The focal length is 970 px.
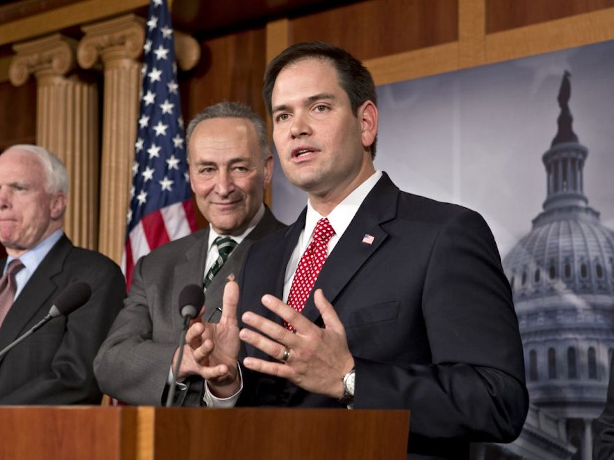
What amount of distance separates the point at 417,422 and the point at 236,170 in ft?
5.38

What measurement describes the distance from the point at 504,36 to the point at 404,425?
11.0 ft

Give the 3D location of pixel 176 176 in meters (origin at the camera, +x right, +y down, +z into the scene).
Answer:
(-0.69, -0.29, 5.16)

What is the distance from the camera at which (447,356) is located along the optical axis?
2.13 meters

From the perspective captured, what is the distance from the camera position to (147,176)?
17.1 feet

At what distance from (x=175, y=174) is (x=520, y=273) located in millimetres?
1883

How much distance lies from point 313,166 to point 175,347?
34.4 inches

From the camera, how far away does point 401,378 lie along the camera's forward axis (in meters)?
2.06

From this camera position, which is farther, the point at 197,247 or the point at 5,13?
the point at 5,13

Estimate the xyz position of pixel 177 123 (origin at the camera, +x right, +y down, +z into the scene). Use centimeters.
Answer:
(-71, -59, 534)

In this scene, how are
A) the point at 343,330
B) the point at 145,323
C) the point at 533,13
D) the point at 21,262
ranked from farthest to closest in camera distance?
the point at 533,13
the point at 21,262
the point at 145,323
the point at 343,330

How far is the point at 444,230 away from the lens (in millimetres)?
2285

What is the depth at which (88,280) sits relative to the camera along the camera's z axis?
12.2 feet

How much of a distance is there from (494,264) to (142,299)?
1.50m

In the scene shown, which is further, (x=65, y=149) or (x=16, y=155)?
(x=65, y=149)

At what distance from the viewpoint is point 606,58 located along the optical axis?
4402mm

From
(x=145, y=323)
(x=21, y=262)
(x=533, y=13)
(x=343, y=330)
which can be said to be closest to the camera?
(x=343, y=330)

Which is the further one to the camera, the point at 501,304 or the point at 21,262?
the point at 21,262

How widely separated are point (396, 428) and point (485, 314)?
433 mm

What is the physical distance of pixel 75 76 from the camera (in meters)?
6.16

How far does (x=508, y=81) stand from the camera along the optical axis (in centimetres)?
473

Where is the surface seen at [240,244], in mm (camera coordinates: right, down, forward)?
(-233, 51, 3407)

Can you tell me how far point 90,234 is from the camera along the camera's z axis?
598cm
